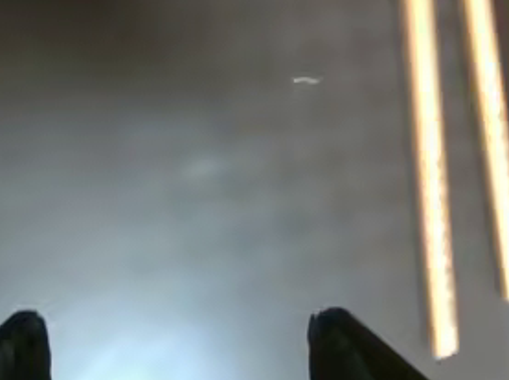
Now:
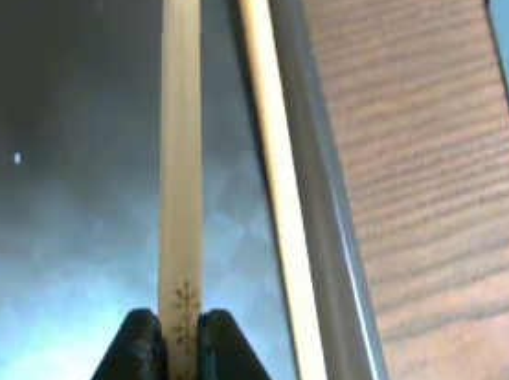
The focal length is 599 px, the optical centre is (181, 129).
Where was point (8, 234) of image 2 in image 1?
[282, 146]
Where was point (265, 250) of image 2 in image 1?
[475, 166]
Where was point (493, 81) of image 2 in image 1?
out of view
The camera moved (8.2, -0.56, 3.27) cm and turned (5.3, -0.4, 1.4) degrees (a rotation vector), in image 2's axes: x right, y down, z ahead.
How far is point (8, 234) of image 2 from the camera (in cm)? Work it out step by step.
Match in image 1: (282, 146)
Lens distortion: small
Without the rotation = (282, 146) rotated by (-5.3, 0.4, -1.4) degrees = (288, 199)
Shift in x = 288 − 8 = 280 px
Pixels from centre = 288 − 181 = 107 px
Depth = (focal length × move right − pixels from centre × move ahead) ÷ shift = (599 × 8.2 − 107 × 3.27) ÷ 280 = (4911.8 − 349.89) ÷ 280 = 4561.91 ÷ 280 = 16.3 cm
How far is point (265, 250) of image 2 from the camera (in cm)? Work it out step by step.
Match in image 1: (475, 166)
Lens distortion: small
Without the rotation = (475, 166) rotated by (-5.3, 0.4, -1.4) degrees = (485, 215)
Shift in x = 485 − 265 = 220 px
Pixels from centre = 485 − 181 = 304 px
Depth = (focal length × move right − pixels from centre × move ahead) ÷ shift = (599 × 8.2 − 304 × 3.27) ÷ 220 = (4911.8 − 994.08) ÷ 220 = 3917.72 ÷ 220 = 17.8 cm
